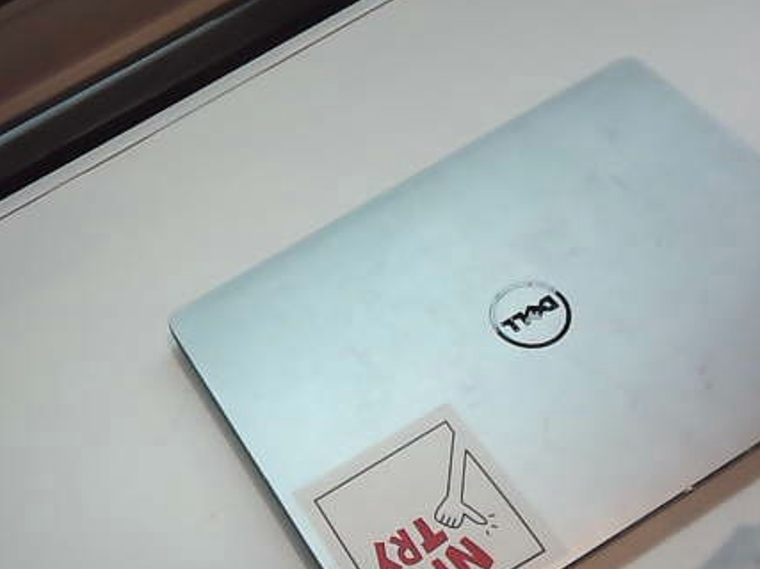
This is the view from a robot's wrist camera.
estimated width of the round logo near (525, 313)	0.040 m.
camera range to the round logo near (525, 313)	0.421 m.
